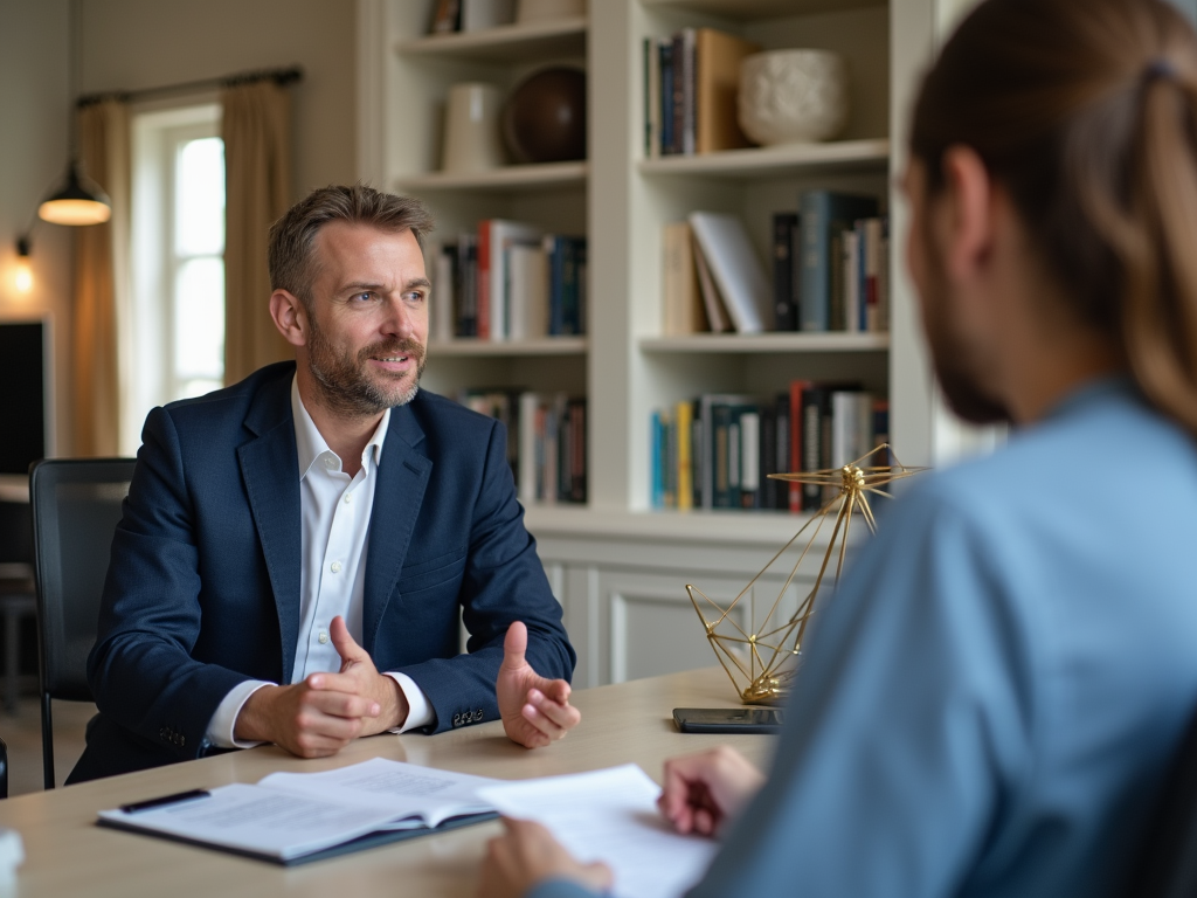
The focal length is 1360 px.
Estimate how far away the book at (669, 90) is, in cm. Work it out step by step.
Opposite edges: (669, 41), (665, 155)
Actual size ≈ 28.3 cm
Size in the image = √((669 − 665)² + (155 − 41)²) = 114 px
Distance = focal length × actual size / size in the image = 1360 × 28.3 / 114 = 337.6 cm
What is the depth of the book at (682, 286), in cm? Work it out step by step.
Opposite edges: (674, 222), (685, 335)
Actual size ≈ 28.5 cm
Size in the image = √((685 − 674)² + (335 − 222)²) = 114 px
Distance = focal length × actual size / size in the image = 1360 × 28.5 / 114 = 340.0 cm
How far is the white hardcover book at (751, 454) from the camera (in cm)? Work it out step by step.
Opposite edges: (750, 411), (750, 494)
Actual size ≈ 20.3 cm
Size in the image = 494 − 411 = 83 px
Distance = focal length × actual size / size in the image = 1360 × 20.3 / 83 = 332.6 cm
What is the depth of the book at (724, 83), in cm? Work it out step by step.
Opposite edges: (717, 30), (716, 151)
Actual size ≈ 29.7 cm
Size in the image = √((717 − 716)² + (151 − 30)²) = 121 px
Distance = focal length × actual size / size in the image = 1360 × 29.7 / 121 = 333.8 cm
